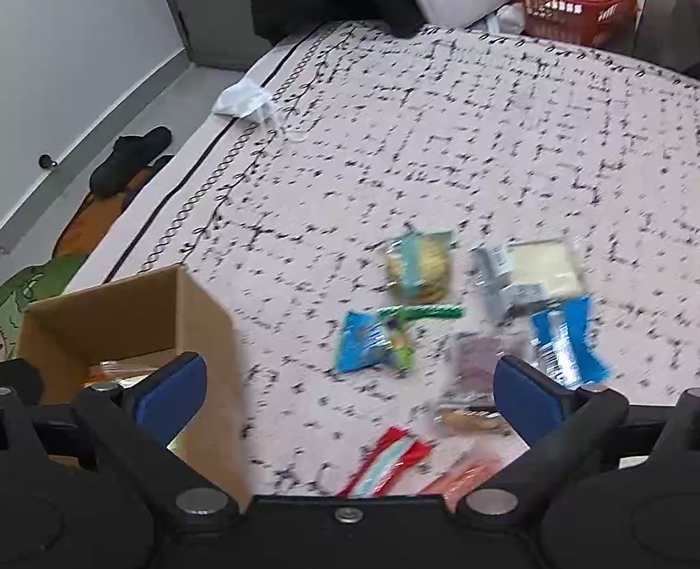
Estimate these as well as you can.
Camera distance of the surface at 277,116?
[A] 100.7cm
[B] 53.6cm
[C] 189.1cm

B

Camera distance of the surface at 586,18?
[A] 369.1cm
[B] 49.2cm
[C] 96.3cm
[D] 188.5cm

B

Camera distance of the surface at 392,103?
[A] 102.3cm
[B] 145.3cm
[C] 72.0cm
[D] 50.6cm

D

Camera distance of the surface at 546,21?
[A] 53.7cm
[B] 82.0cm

A

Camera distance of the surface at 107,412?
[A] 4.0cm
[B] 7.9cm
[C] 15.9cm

B

